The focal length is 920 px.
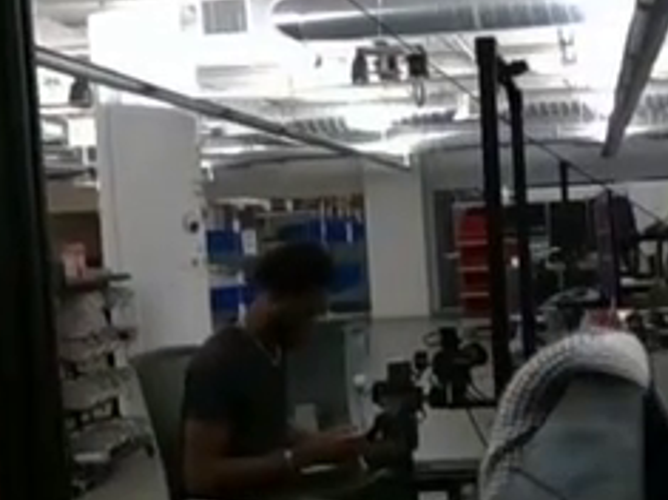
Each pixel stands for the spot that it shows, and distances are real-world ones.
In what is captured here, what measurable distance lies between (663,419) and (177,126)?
537.9 centimetres

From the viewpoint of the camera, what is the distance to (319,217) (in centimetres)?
534.4

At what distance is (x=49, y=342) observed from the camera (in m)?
0.639

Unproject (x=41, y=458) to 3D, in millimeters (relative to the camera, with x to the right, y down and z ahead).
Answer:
(-178, 132, 629)

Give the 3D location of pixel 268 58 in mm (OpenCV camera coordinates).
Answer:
(-326, -1053, 5253)

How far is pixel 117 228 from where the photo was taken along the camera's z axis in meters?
5.202

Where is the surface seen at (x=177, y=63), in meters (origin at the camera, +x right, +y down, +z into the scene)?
(-0.807, -1.011, 5.299)

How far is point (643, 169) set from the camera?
16.529ft

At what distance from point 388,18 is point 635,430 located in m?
4.946

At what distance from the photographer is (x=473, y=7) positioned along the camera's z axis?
4.714 meters

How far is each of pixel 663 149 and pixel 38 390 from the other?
4874mm

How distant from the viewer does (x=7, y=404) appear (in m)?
0.626

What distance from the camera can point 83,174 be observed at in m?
5.401

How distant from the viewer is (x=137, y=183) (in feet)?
17.226

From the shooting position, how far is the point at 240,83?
17.751 ft
